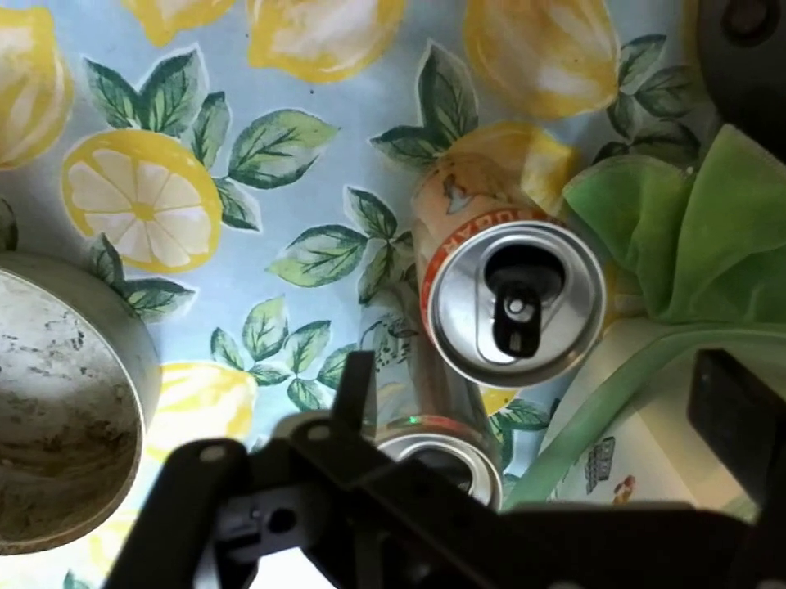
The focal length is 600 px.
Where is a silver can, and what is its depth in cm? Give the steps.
Location: (513, 289)
Opposite edges: (426, 322), (605, 286)
Size in the image = √((605 − 426)² + (322 − 286)²) = 183 px
Real size ≈ 5.3 cm
Depth = focal length × real size / size in the image = 600 × 5.3 / 183 = 17.4 cm
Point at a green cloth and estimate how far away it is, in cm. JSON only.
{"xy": [728, 236], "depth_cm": 28.4}
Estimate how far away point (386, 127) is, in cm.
30.0
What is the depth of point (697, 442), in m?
0.228
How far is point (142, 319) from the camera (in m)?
0.333
